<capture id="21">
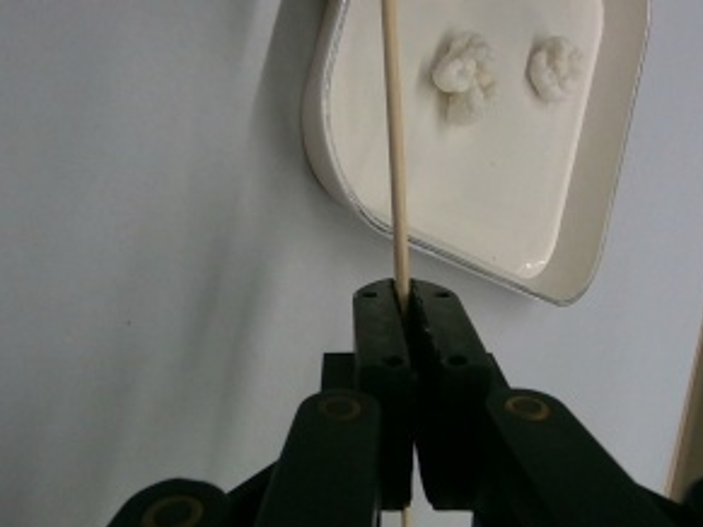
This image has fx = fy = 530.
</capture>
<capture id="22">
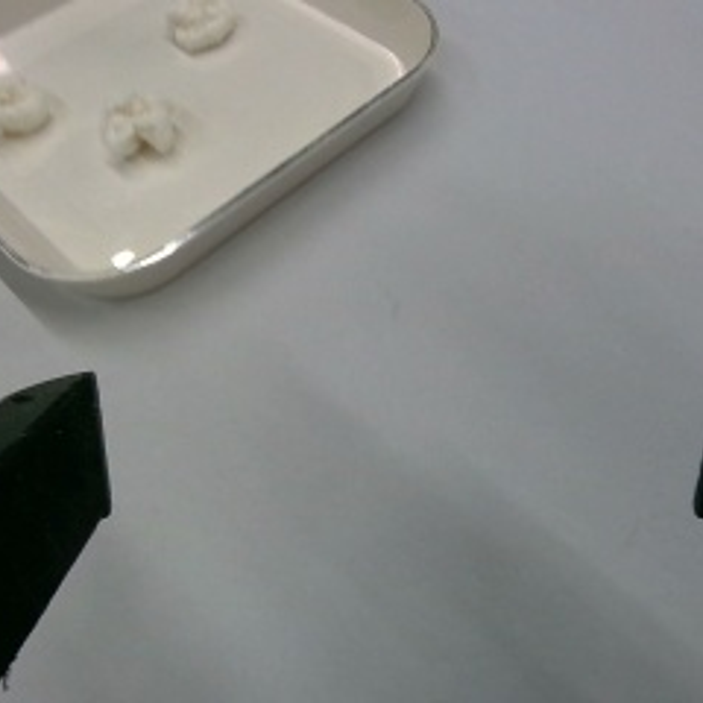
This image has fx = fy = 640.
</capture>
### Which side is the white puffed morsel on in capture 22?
Left

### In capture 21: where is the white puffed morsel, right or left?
Right

